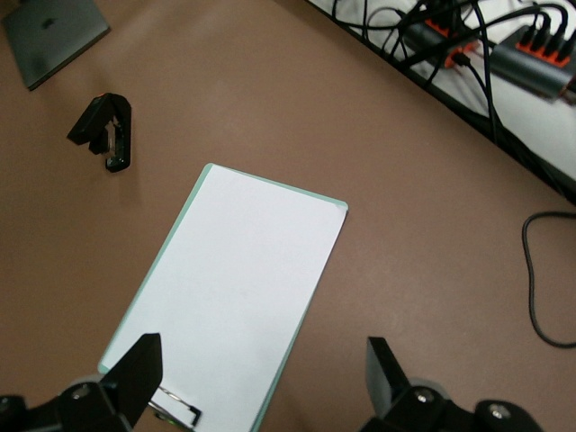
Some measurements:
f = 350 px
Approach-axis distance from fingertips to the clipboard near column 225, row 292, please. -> 10 inches
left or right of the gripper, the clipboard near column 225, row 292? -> Left
